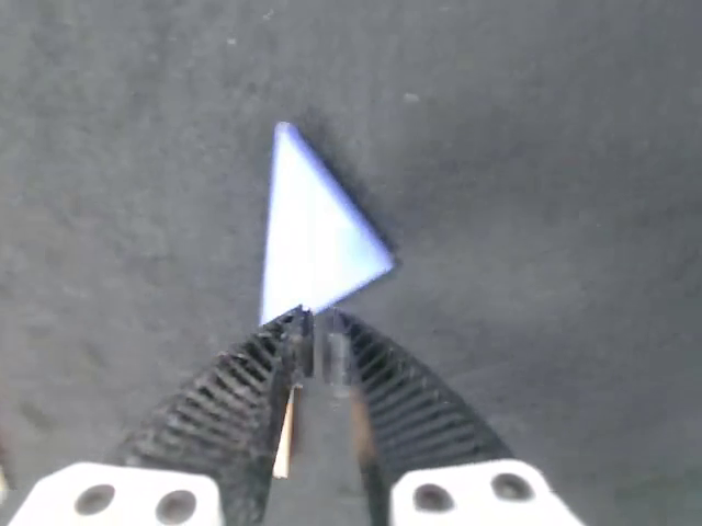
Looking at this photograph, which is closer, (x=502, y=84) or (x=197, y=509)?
(x=197, y=509)

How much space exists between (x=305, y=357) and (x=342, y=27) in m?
0.084

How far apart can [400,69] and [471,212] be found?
0.045 meters

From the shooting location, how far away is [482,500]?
0.072 m

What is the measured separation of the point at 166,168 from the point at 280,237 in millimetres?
38

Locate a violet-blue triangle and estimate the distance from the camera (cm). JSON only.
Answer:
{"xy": [318, 230], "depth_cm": 14.9}

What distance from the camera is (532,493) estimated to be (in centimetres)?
7.3

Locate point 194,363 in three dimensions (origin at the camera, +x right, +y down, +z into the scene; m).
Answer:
(-0.052, 0.037, 0.172)

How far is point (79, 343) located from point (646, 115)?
18.7cm

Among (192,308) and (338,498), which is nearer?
(192,308)

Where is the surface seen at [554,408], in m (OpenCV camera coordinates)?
(0.073, 0.053, 0.175)

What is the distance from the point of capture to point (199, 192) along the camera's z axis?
0.147 meters

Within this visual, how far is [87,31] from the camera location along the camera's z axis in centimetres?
13.0

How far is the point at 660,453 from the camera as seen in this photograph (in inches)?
7.18

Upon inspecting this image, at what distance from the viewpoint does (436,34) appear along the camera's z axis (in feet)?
0.419

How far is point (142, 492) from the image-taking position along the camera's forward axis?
0.238 feet

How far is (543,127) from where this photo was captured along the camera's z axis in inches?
5.36

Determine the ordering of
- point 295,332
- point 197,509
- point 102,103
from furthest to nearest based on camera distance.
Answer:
1. point 102,103
2. point 295,332
3. point 197,509
